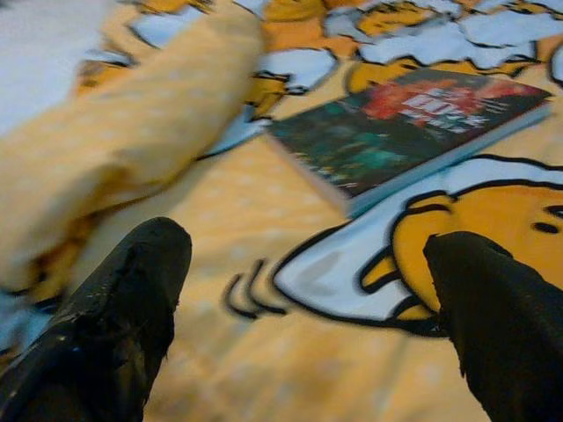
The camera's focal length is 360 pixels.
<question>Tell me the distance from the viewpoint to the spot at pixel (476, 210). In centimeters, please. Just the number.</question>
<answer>22.8</answer>
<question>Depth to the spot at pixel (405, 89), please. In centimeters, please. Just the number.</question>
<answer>35.0</answer>
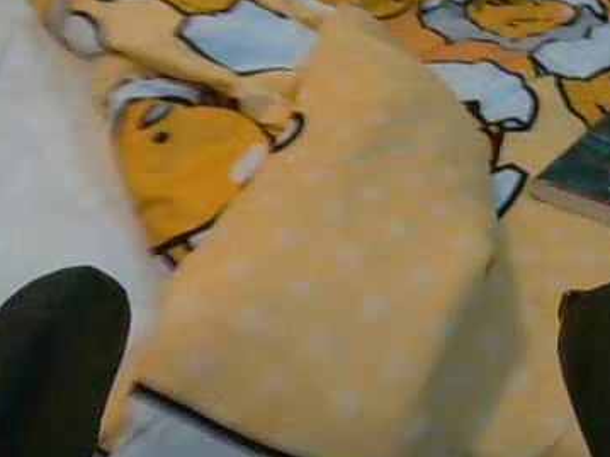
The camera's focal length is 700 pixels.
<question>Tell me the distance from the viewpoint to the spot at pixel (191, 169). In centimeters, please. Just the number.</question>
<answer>42.6</answer>
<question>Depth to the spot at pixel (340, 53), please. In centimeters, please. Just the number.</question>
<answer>45.6</answer>
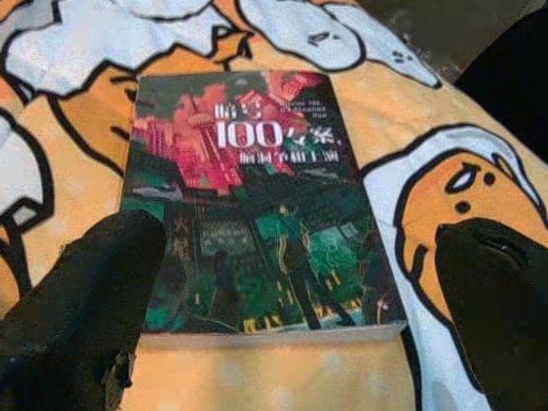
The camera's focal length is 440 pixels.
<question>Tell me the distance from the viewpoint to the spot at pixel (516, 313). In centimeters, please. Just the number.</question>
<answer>7.5</answer>
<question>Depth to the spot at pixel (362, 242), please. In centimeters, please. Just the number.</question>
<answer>23.5</answer>
